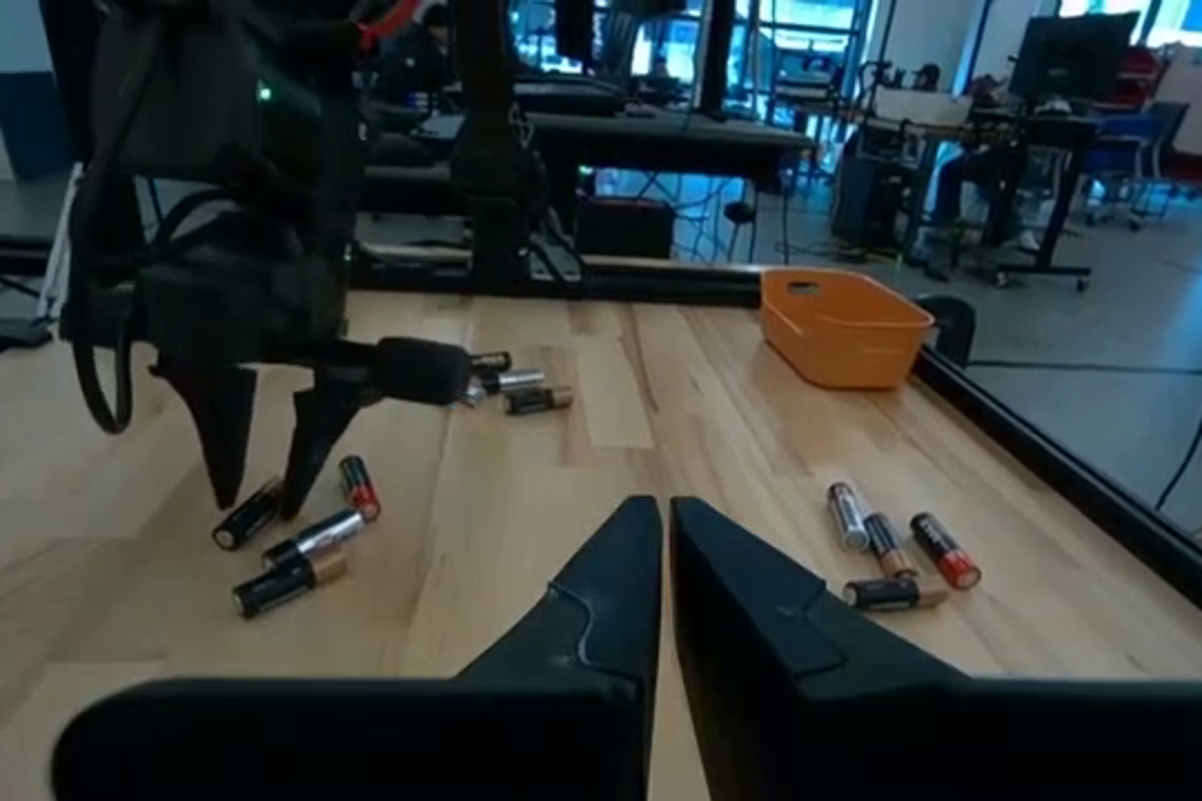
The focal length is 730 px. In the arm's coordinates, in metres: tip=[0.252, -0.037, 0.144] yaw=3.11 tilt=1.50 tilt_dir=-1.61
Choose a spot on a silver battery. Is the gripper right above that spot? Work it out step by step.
Silver battery: pixel (844, 503)
Where the gripper would land: below the image
Gap right in the image ≈ 0.144 m
Gap up in the image ≈ 0.252 m
Image right, in the arm's axes = (cos(yaw), sin(yaw)) = (cos(3.11), sin(3.11)) = (-1.000, 0.032)
Image up, in the arm's axes = (-sin(yaw), cos(yaw)) = (-0.032, -1.000)
Move = gap right · image right + gap up · image up = 0.144 · (-1.000, 0.032) + 0.252 · (-0.032, -1.000) = (-0.152, -0.247) m
New position = tip + move = (0.252, -0.037) + (-0.152, -0.247) = (0.100, -0.284) m
Length of the move = √((-0.152)² + (-0.247)²) = 0.290 m
Lined up (within 0.02 m)? 0.290 ≥ 0.02, so no
